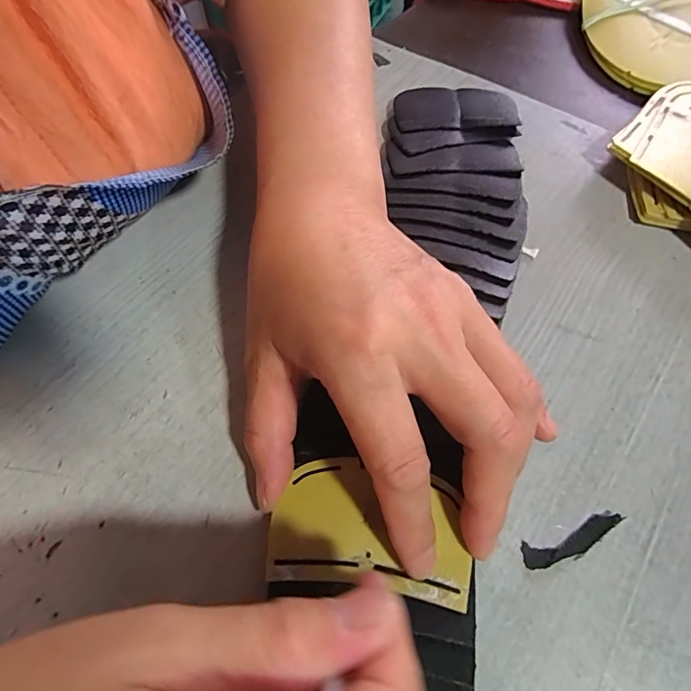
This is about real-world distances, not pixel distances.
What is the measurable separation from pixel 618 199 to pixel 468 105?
4.28 inches

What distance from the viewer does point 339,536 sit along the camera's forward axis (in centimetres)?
18.1

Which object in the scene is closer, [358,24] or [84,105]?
[84,105]

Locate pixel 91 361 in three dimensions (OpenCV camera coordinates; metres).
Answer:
(-0.122, 0.008, 0.226)

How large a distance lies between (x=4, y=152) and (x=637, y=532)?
0.906ft

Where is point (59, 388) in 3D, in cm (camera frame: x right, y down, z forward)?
(-13.3, 2.0, 21.9)

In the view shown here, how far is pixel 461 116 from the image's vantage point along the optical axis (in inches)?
11.45

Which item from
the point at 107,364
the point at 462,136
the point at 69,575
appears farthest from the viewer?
the point at 462,136

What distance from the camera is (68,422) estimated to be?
0.211 m

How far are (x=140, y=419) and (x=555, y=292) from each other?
0.689 ft

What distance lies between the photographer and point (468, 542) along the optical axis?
0.177m

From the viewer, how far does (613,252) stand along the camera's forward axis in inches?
9.91

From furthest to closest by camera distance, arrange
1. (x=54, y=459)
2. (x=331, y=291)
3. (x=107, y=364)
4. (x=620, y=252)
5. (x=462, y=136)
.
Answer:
(x=462, y=136) → (x=620, y=252) → (x=107, y=364) → (x=54, y=459) → (x=331, y=291)

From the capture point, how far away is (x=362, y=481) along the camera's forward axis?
189 millimetres

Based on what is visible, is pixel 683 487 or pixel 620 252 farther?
pixel 620 252

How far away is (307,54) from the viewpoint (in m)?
0.224

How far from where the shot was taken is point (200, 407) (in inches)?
8.49

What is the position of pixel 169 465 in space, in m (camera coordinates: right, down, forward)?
(-0.076, 0.052, 0.203)

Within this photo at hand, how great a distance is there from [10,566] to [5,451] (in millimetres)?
49

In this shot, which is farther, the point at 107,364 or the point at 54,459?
the point at 107,364

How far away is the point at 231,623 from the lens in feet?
0.373

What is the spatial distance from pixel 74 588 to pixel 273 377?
0.110 meters

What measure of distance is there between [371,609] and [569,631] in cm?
10.2
